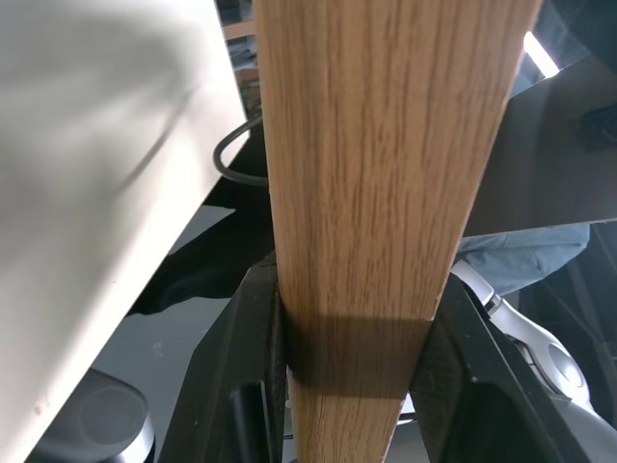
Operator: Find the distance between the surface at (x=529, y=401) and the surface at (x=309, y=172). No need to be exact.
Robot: About 5 cm
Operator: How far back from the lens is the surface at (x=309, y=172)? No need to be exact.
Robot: About 5 cm
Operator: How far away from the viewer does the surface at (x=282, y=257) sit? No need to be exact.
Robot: About 6 cm
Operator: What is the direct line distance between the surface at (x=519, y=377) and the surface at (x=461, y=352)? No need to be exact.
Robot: About 1 cm
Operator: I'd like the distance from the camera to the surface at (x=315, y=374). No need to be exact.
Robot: About 8 cm
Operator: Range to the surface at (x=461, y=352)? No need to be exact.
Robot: About 6 cm
